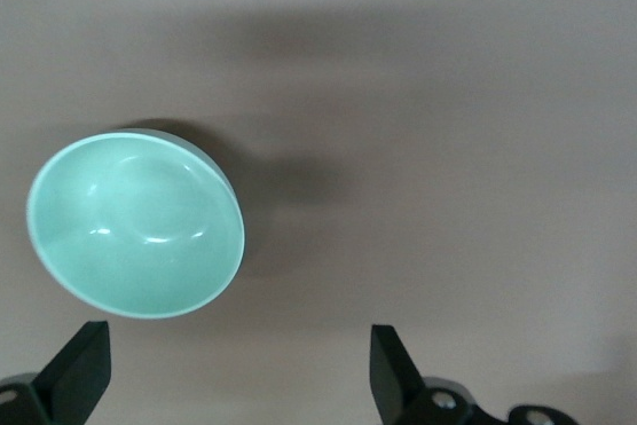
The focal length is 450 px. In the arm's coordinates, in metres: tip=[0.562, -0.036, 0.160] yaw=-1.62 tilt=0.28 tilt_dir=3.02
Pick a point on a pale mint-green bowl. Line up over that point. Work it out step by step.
Pale mint-green bowl: pixel (134, 217)
Where the gripper would land: (259, 168)
Error right in the picture ≈ -0.090 m
Error up in the picture ≈ -0.033 m
Picture right, in the arm's axes = (cos(yaw), sin(yaw)) = (cos(-1.62), sin(-1.62)) = (-0.049, -0.999)
Picture up, in the arm's axes = (-sin(yaw), cos(yaw)) = (0.999, -0.049)
Move = error right · picture right + error up · picture up = -0.090 · (-0.049, -0.999) + (-0.033) · (0.999, -0.049) = (-0.029, 0.092) m
New position = tip + move = (0.562, -0.036) + (-0.029, 0.092) = (0.533, 0.056) m
Length of the move = √((-0.029)² + 0.092²) = 0.096 m
Lined up before moving (within 0.02 m)? 0.096 ≥ 0.02, so no
